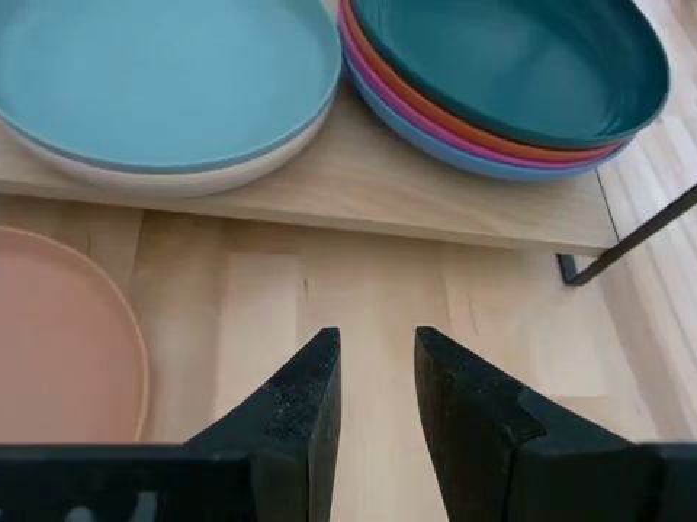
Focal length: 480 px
Work out how far left or right the dark teal plate at x=539, y=67 is from the claw.
A) 12cm left B) 12cm right
B
Q: Based on the wrist camera image, which vertical direction must the end effector shift to point directly at the dark teal plate at x=539, y=67?
A) up B) down
A
How far across, left or right, is the terracotta plate at x=13, y=355 from the jaws?
A) 17cm left B) 17cm right
A
